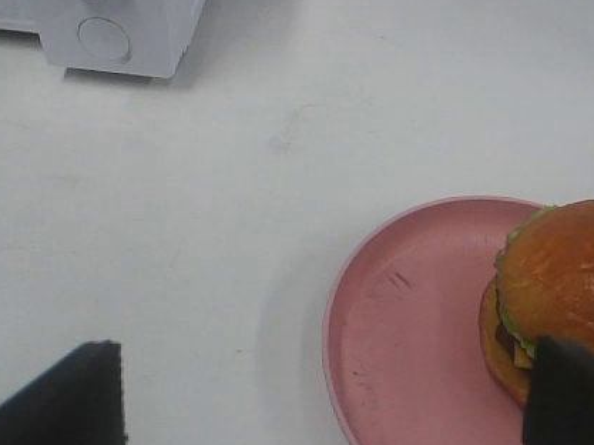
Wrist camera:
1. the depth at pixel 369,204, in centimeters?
47.3 cm
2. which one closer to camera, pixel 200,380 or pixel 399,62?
pixel 200,380
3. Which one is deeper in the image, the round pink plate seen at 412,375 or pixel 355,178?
pixel 355,178
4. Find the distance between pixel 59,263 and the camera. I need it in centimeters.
43.5 cm
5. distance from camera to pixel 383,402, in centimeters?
37.9 cm
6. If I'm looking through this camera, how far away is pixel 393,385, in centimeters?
38.6 cm
